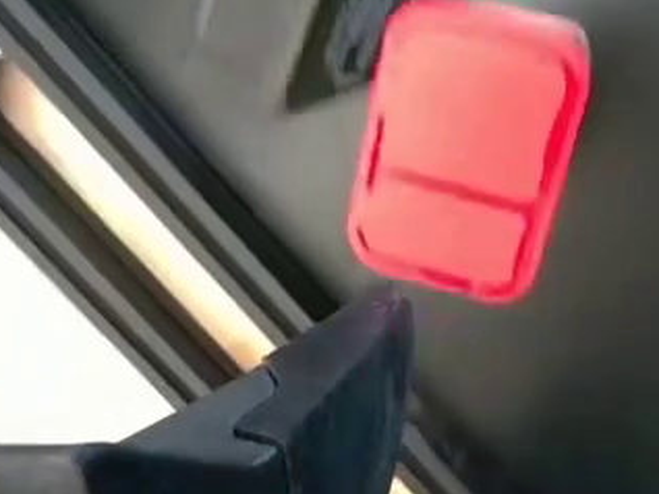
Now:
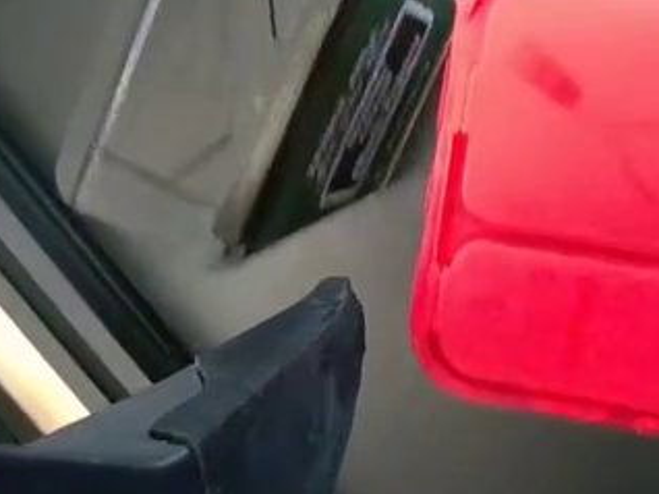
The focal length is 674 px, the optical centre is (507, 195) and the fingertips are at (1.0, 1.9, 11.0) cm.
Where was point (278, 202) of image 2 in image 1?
[305, 76]
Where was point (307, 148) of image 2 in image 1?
[323, 41]
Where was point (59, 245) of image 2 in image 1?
[150, 125]
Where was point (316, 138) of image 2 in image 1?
[328, 35]
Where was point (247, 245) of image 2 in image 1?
[288, 109]
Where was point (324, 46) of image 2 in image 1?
out of view
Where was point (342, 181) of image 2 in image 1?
[349, 68]
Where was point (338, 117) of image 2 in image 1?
[343, 21]
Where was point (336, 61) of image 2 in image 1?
out of view
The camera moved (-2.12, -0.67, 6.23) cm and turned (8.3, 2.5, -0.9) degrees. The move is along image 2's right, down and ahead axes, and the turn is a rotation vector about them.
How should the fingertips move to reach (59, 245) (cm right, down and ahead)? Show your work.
Same point in image 1: (150, 125)
Lens distortion: small
With the camera's turn undone = (150, 125) rotated by (-8.3, -2.5, 0.9) degrees = (114, 216)
Shift in x = 114 - 59 = 55 px
Pixels from centre = 114 - 507 = -393 px
Depth = (focal length * move right - pixels from centre * move ahead) / shift = (674 * (-2.12) - (-393) * 6.23) / 55 = (-1428.88 - (-2448.39)) / 55 = 1019.51 / 55 = 18.5 cm
Right of the camera ≈ -12.5 cm
Down from the camera ≈ 1.4 cm
From the fingertips = (right, down, depth) - fingertips = (-12.5, 1.4, 18.5) - (1.0, 1.9, 11.0) = (-13.5, -0.5, 7.5) cm
Would closing now pinch that exact spot? no
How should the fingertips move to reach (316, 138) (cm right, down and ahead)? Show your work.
Same point in image 1: (328, 35)
Lens distortion: small
With the camera's turn undone = (328, 35) rotated by (-8.3, -2.5, 0.9) degrees = (303, 131)
Shift in x = 303 - 316 = -13 px
Pixels from centre = 303 - 507 = -204 px
Depth = (focal length * move right - pixels from centre * move ahead) / shift = (674 * (-2.12) - (-204) * 6.23) / (-13) = (-1428.88 - (-1270.92)) / (-13) = -157.96 / (-13) = 12.2 cm
Right of the camera = (x - centre x) * depth / focal length = (316 - 507) * 12.2 / 674 = -3.5 cm
Down from the camera = (y - centre y) * depth / focal length = (138 - 195) * 12.2 / 674 = -1.0 cm
From the fingertips = (right, down, depth) - fingertips = (-3.5, -1.0, 12.2) - (1.0, 1.9, 11.0) = (-4.5, -2.9, 1.2) cm
Would closing now pinch that exact spot? no
